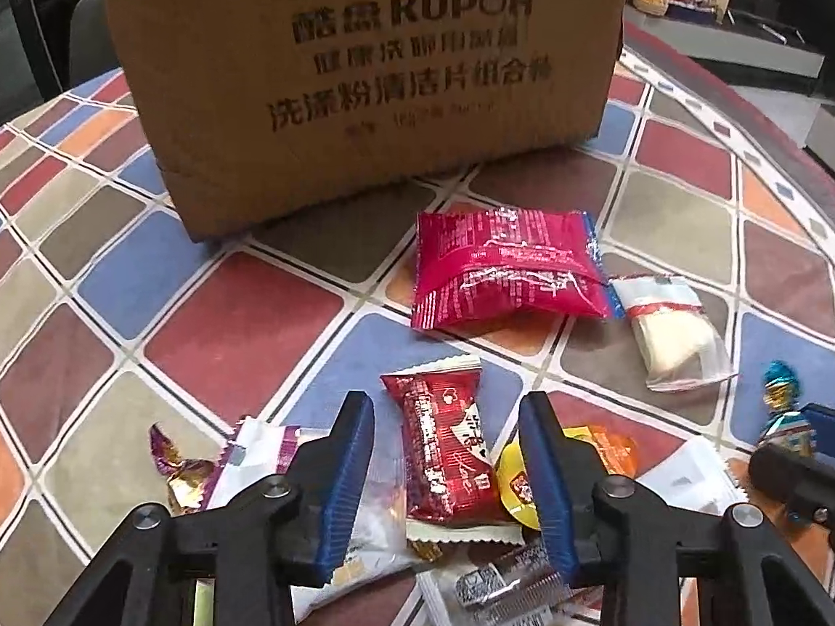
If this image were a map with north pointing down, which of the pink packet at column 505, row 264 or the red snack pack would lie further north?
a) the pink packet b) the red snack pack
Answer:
b)
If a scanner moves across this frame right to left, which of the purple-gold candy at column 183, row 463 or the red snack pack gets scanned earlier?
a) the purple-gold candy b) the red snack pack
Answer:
b)
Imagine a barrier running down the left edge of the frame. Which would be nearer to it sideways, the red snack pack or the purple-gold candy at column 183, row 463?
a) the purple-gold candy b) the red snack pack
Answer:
a)
